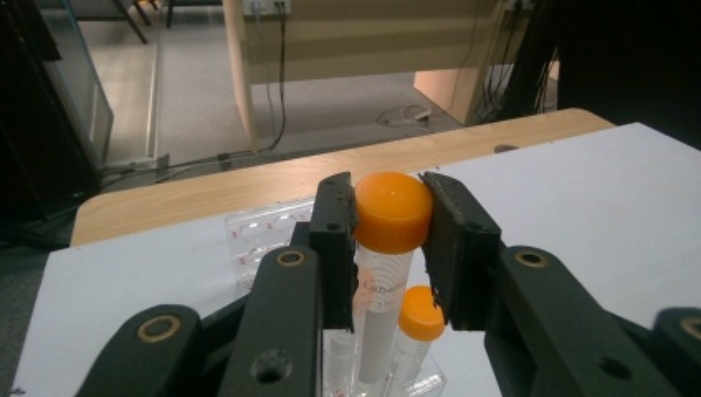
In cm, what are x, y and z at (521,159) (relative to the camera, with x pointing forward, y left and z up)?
(47.0, -22.5, 5.1)

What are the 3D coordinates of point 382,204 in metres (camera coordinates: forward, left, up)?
(0.097, -0.009, -0.001)

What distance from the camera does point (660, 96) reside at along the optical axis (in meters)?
1.054

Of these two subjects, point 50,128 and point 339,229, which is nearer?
point 339,229

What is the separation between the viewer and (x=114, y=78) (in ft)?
7.479

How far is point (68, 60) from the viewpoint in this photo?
49.37 inches

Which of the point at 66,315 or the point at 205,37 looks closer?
the point at 66,315

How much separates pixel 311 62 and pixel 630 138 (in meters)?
1.192

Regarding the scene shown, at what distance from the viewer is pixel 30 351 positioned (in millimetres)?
243

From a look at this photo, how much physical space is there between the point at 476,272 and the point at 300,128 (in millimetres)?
1825

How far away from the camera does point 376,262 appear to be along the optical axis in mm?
100

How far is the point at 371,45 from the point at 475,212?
1.559 m

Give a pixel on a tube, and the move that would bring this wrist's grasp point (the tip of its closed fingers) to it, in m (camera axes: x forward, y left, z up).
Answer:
[389, 240], offset (-0.018, -0.001, -0.004)

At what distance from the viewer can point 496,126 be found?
0.581 meters

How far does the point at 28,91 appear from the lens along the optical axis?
1.022 meters

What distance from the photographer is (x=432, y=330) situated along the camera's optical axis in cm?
14.3

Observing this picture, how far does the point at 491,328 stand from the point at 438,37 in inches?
67.30

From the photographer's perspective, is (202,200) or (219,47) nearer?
(202,200)
